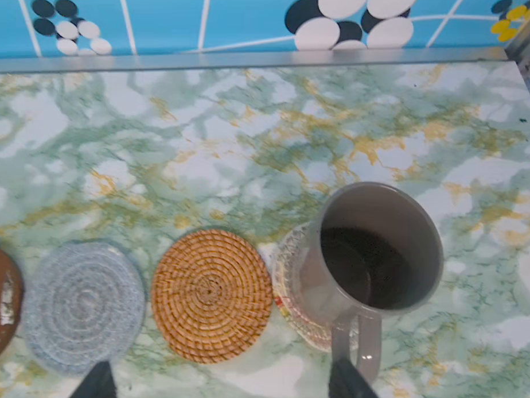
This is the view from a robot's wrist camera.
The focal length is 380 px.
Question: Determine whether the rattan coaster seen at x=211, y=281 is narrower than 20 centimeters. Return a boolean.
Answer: true

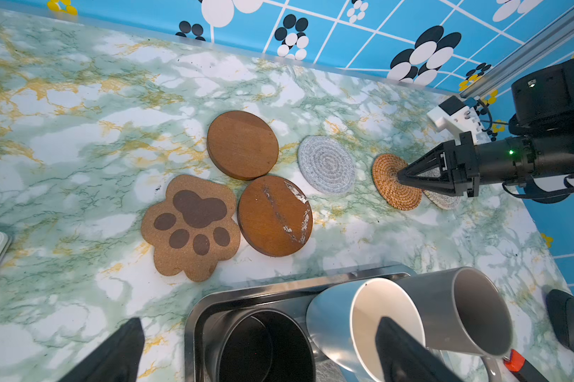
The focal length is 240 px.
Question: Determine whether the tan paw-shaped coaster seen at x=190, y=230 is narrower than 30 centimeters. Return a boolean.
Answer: true

